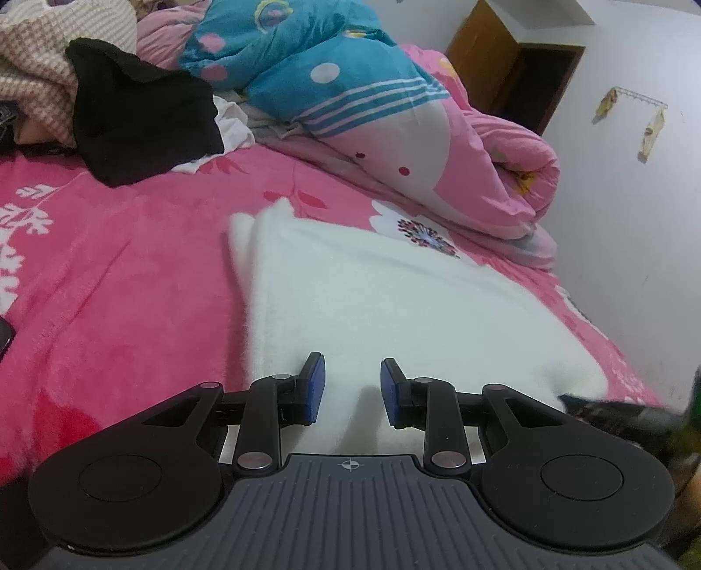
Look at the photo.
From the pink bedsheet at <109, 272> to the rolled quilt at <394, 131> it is five hundred twenty-six millimetres.
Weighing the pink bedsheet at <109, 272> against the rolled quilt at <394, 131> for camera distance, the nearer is the pink bedsheet.
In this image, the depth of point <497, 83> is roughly two thousand two hundred forty-six millimetres.
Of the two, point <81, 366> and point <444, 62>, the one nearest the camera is point <81, 366>.
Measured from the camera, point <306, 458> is sixty-four millimetres away.
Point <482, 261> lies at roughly six hundred forty-five millimetres from the camera.
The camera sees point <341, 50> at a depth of five hundred fifty-seven millimetres.
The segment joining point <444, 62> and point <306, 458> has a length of nine hundred sixty-five millimetres.
